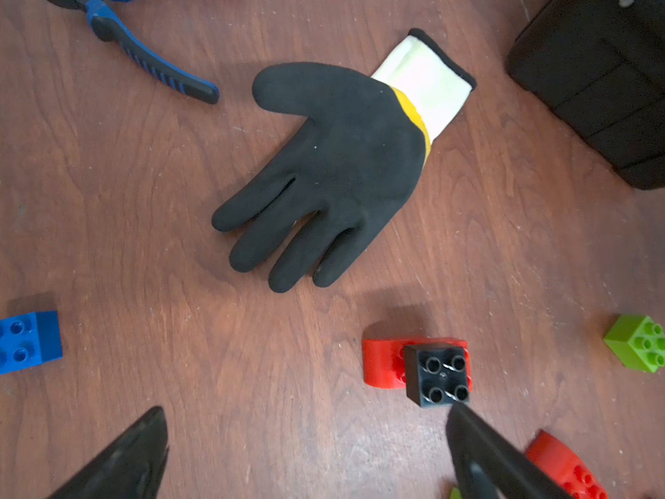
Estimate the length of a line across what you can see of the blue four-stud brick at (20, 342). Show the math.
Real size ≈ 3.1 cm
Endpoints: (14, 316), (26, 368)
Size in the image = √((26 − 14)² + (368 − 316)²) = 53 px
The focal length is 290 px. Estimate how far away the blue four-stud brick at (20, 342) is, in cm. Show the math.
Depth = focal length × real size ÷ size in the image = 290 × 3.1 ÷ 53 = 17.0 cm
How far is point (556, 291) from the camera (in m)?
0.254
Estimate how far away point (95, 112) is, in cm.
22.2
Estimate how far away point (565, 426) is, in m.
0.240
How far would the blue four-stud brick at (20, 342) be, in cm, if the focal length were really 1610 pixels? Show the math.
Depth = focal length × real size ÷ size in the image = 1610 × 3.1 ÷ 53 = 94.2 cm
